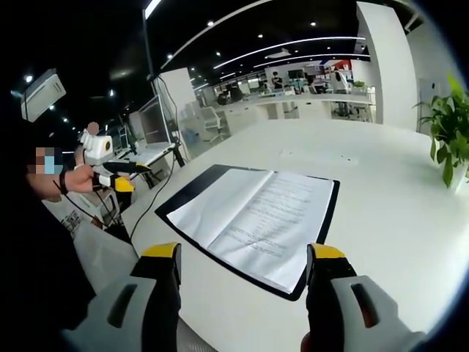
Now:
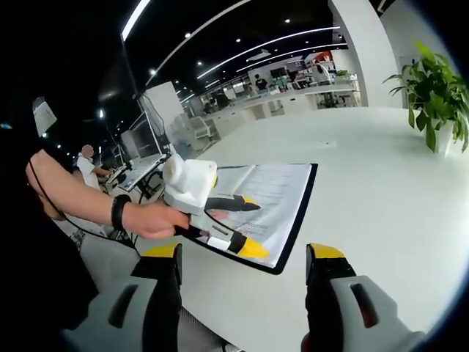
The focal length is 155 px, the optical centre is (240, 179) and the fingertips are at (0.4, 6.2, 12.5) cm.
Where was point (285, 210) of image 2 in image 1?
[306, 231]
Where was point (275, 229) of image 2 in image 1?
[294, 251]
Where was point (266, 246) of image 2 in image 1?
[284, 269]
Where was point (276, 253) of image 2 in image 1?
[294, 278]
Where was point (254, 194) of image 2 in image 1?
[272, 206]
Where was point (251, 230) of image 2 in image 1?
[269, 249]
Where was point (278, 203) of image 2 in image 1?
[298, 221]
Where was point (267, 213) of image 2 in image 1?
[287, 231]
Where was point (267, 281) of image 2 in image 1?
[277, 302]
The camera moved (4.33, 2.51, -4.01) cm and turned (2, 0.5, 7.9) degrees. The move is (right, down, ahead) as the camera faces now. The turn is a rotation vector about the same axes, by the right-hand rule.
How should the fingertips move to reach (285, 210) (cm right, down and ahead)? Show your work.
Same point in image 1: (306, 231)
Lens distortion: too large to triangulate
Depth by eye: about 29.7 cm
Right of the camera: about 9.0 cm
Down from the camera: about 6.3 cm
From the fingertips = (right, down, depth) - fingertips = (9.0, 6.3, 29.7) - (0.4, 6.2, 12.5) = (8.6, 0.1, 17.2) cm
Between the fingers? no
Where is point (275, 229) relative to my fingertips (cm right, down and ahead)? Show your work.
Same point in image 1: (294, 251)
Lens distortion: too large to triangulate
Depth by eye: about 26.6 cm
Right of the camera: about 6.3 cm
Down from the camera: about 9.1 cm
From the fingertips = (right, down, depth) - fingertips = (6.3, 9.1, 26.6) - (0.4, 6.2, 12.5) = (5.9, 2.9, 14.1) cm
Between the fingers? no
